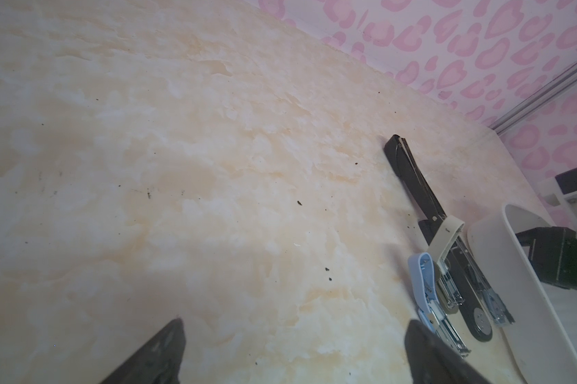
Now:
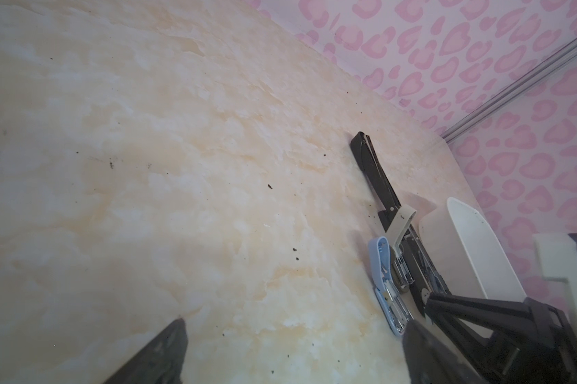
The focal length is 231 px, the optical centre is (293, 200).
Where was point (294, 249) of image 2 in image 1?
[327, 268]
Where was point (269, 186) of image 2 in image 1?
[299, 202]
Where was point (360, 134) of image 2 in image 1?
[395, 137]
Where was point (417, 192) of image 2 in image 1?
[464, 195]
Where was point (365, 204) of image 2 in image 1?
[403, 213]
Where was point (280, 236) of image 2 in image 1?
[311, 255]
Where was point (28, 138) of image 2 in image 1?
[78, 176]
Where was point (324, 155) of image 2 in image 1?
[356, 164]
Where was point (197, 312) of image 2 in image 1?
[230, 340]
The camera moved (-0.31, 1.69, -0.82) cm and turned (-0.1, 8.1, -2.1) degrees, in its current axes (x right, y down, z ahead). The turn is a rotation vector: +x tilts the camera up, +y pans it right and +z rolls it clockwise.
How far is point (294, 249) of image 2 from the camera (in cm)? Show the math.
Same point in image 1: (327, 268)
Lens distortion: small
Without the rotation = (327, 268) rotated by (0.1, -8.1, 2.1) degrees = (292, 267)
Shift in y = 267 - 249 = 18 px
Pixels from centre = 267 - 200 = 67 px
Depth = (focal length * move down - pixels from centre * move ahead) / shift = (231 * 1.69 - 67 * (-0.82)) / 18 = (390.39 - (-54.94)) / 18 = 445.33 / 18 = 24.7 cm
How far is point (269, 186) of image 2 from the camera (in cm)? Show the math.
Same point in image 1: (299, 202)
Lens distortion: small
Without the rotation = (299, 202) rotated by (0.1, -8.1, 2.1) degrees = (266, 201)
Shift in y = 201 - 186 = 15 px
Pixels from centre = 201 - 200 = 1 px
Depth = (focal length * move down - pixels from centre * move ahead) / shift = (231 * 1.69 - 1 * (-0.82)) / 15 = (390.39 - (-0.82)) / 15 = 391.21 / 15 = 26.1 cm
